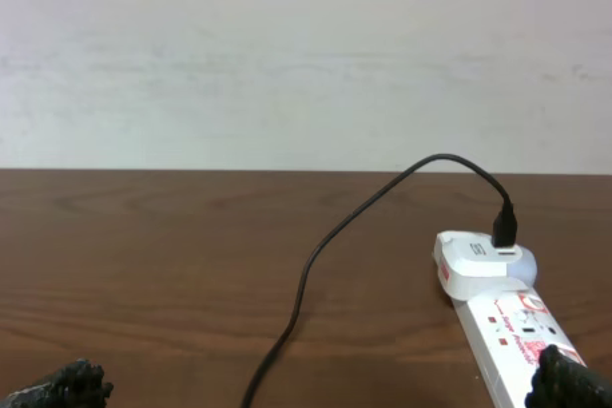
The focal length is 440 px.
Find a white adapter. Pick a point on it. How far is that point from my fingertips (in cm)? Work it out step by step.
Where the fingertips would meet: at (305, 398), depth ≈ 9.5 cm
White adapter: at (487, 274), depth ≈ 31.2 cm
Forward = object depth - fingertip depth = 31.2 - 9.5 = 21.7 cm
Right of the fingertips ≈ 13.1 cm
Down from the fingertips ≈ -0.9 cm
Straight-line distance = sqrt(forward^2 + right^2 + down^2) = sqrt(21.7^2 + 13.1^2 + (-0.9)^2) = 25.4 cm
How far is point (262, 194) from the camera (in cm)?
55.2
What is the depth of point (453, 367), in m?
0.308
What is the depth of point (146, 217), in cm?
50.4
